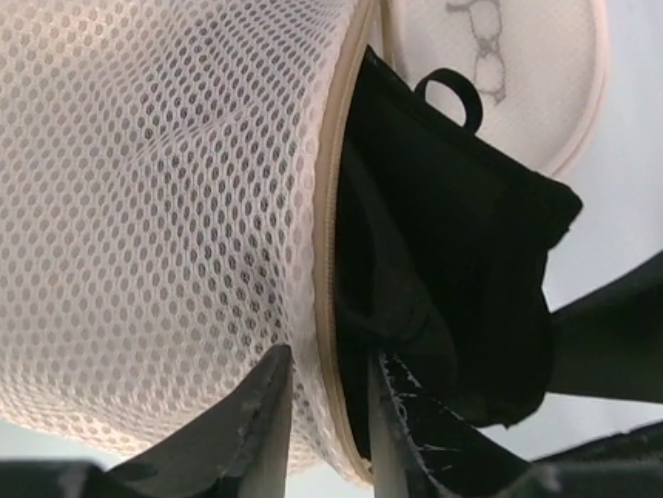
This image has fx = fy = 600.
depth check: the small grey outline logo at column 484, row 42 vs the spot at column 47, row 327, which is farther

small grey outline logo at column 484, row 42

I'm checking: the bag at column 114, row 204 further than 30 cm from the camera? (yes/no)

No

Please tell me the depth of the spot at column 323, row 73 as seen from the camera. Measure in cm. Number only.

15.5

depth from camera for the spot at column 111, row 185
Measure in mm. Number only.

175

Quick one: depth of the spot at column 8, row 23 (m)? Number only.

0.189

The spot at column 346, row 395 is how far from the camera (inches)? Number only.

5.9

